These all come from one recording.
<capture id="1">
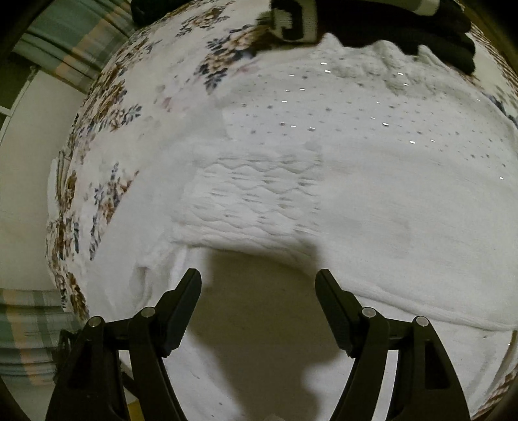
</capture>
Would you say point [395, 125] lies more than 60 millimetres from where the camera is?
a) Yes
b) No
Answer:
a)
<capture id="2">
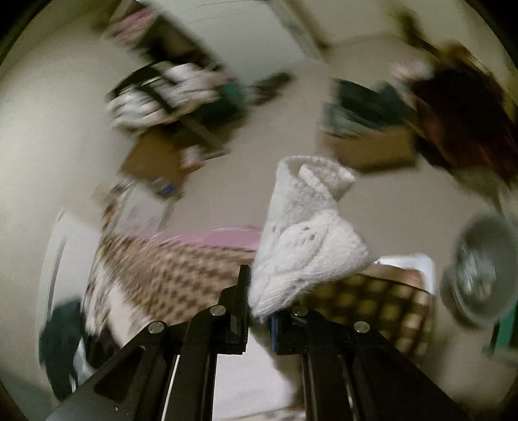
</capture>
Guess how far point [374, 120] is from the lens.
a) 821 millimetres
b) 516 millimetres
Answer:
b)
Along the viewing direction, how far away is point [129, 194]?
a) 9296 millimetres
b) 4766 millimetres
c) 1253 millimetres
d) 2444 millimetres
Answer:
c)
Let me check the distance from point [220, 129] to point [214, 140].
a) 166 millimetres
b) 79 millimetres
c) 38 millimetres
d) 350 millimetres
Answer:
a)
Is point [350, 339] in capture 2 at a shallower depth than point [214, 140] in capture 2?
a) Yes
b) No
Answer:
a)
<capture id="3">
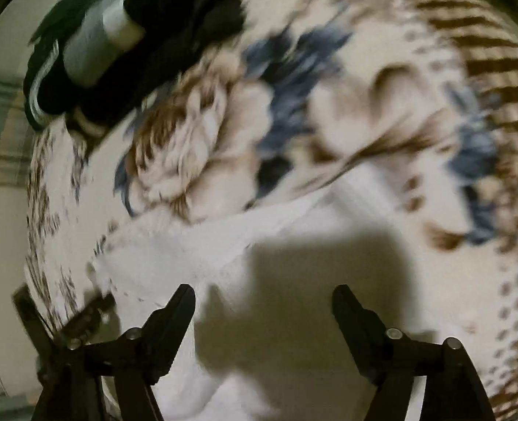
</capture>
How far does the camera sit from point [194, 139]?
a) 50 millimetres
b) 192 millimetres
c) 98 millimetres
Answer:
b)
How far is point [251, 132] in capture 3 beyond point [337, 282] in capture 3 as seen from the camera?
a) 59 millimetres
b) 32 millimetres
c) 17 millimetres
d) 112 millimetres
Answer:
b)
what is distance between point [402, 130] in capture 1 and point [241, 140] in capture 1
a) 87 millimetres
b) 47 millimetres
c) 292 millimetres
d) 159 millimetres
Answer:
d)
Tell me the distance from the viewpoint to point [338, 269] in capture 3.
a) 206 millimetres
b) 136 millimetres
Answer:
b)
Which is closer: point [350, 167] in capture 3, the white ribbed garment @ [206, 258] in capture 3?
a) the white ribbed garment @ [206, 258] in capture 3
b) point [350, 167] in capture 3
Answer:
b)
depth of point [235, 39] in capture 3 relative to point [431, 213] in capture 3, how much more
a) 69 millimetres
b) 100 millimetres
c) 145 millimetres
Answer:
a)
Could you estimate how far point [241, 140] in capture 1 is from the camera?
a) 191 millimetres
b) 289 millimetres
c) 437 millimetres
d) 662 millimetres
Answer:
a)
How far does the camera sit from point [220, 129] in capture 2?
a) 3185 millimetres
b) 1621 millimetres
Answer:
b)
